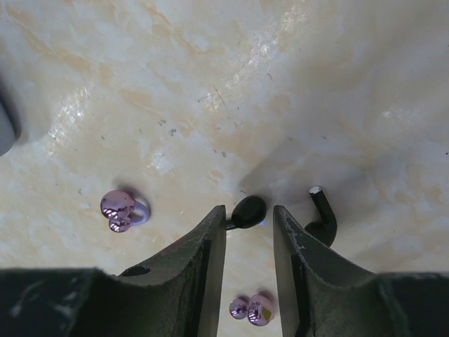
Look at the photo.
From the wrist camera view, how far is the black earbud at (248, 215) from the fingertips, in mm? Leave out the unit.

4

